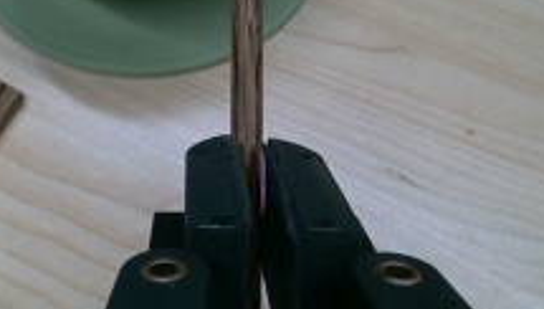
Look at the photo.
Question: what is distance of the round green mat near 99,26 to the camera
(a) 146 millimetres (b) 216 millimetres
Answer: (b) 216 millimetres

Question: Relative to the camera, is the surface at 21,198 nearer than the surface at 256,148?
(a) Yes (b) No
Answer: (b) No

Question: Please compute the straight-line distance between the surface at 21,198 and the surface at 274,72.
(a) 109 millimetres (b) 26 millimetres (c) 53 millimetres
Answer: (a) 109 millimetres

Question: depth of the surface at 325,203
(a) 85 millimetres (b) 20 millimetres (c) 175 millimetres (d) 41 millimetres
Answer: (a) 85 millimetres

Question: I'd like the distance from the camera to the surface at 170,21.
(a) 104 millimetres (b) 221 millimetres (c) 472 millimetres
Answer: (b) 221 millimetres

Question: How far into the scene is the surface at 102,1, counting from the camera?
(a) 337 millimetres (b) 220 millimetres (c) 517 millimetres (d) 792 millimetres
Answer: (b) 220 millimetres

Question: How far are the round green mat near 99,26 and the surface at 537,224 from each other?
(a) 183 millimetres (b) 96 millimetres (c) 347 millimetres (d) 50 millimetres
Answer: (a) 183 millimetres

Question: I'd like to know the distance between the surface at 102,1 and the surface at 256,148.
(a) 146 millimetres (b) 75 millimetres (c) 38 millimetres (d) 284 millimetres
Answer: (a) 146 millimetres

